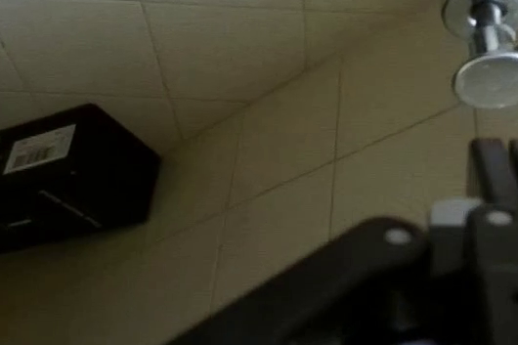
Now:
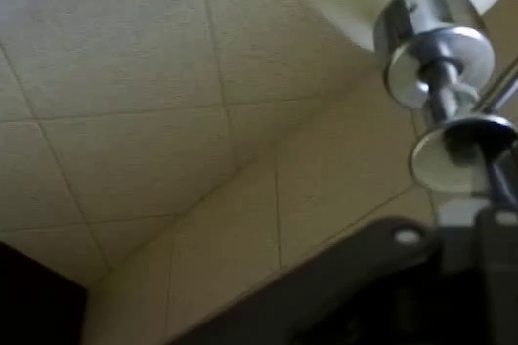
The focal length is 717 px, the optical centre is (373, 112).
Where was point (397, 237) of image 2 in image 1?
on the gripper
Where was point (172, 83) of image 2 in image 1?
out of view
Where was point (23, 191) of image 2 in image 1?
[120, 62]
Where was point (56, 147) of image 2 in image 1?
[153, 27]
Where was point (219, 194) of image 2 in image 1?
[287, 90]
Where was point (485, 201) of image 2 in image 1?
on the gripper
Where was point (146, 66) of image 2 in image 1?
out of view
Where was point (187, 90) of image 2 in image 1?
out of view
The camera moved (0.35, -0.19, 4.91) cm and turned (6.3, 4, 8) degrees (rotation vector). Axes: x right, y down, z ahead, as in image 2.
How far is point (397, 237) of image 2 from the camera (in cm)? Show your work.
Match in image 1: it moves with the camera, so can't triangulate
Estimated depth ≈ 12.0 cm
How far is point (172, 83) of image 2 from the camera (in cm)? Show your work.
Match in image 1: out of view, so can't triangulate
Estimated depth ≈ 40.9 cm
